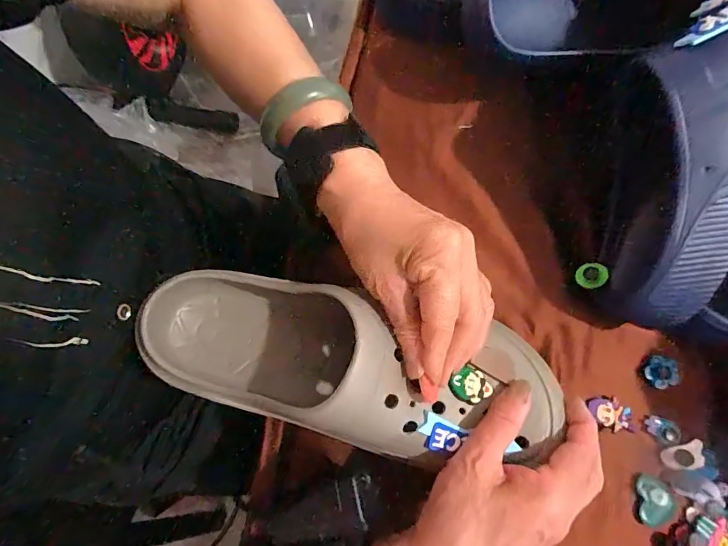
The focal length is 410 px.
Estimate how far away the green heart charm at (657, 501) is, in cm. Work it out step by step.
Endpoints: (651, 475), (652, 528)
Real size ≈ 3.8 cm
Size in the image = √((652 − 651)² + (528 − 475)²) = 53 px
Depth = focal length × real size ÷ size in the image = 410 × 3.8 ÷ 53 = 29.4 cm
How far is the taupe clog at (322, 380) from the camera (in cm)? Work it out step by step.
Endpoints: (136, 320), (563, 418)
Real size ≈ 28.9 cm
Size in the image = √((563 − 136)² + (418 − 320)²) = 438 px
Depth = focal length × real size ÷ size in the image = 410 × 28.9 ÷ 438 = 27.1 cm
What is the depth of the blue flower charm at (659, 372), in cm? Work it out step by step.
Endpoints: (641, 372), (680, 372)
Real size ≈ 3.0 cm
Size in the image = 680 − 641 = 39 px
Depth = focal length × real size ÷ size in the image = 410 × 3.0 ÷ 39 = 31.5 cm
